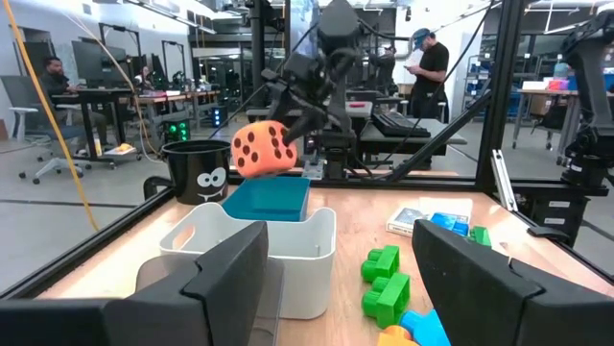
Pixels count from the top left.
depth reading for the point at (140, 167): 358 centimetres
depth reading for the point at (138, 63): 387 centimetres
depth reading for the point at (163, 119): 397 centimetres
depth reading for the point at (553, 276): 6 centimetres
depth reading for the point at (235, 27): 437 centimetres
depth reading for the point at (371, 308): 33 centimetres
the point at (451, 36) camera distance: 388 centimetres
